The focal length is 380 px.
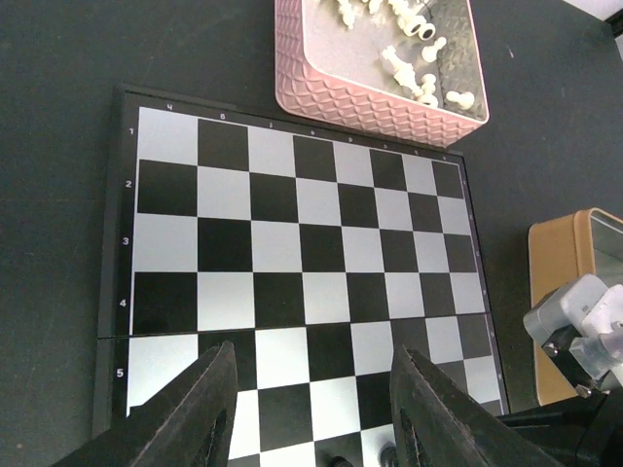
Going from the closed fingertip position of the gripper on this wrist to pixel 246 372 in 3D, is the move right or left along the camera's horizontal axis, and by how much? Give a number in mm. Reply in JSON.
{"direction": "left", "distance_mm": 37}

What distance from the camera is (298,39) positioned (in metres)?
0.250

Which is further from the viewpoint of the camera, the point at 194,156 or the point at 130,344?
the point at 194,156

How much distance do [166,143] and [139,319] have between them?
3.92 inches

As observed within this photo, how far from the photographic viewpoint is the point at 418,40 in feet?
1.223

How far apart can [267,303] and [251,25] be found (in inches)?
8.33

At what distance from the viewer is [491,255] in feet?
1.130

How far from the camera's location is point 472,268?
12.07 inches

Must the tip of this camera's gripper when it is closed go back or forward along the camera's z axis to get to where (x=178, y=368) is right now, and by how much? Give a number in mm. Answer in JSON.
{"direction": "forward", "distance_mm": 96}

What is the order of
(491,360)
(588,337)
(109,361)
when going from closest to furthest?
(588,337), (109,361), (491,360)

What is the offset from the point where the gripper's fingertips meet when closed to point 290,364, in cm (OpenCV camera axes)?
(-1.4, 4.0, 12.2)

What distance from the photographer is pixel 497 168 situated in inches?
15.07

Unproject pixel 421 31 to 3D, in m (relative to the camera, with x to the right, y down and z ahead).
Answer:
(0.102, -0.194, 0.360)

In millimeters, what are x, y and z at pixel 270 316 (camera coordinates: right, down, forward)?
(-25, 47, 220)

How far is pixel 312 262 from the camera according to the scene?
0.241m

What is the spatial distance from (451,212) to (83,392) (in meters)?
0.275

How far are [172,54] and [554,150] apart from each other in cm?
42.4

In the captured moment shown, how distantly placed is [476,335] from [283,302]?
16.0 cm

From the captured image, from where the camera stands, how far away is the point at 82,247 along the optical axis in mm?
199

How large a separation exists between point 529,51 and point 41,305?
57.2 centimetres

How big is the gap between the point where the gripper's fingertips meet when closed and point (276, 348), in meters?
0.127

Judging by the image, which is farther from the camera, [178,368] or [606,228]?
[606,228]

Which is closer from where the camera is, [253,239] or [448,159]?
[253,239]

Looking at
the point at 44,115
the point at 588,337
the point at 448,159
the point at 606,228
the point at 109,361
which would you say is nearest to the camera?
the point at 588,337

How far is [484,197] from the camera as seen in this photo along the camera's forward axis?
1.186 feet

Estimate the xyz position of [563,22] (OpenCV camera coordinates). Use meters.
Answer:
(0.366, -0.312, 0.553)

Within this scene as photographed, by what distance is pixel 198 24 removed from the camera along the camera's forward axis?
0.879ft
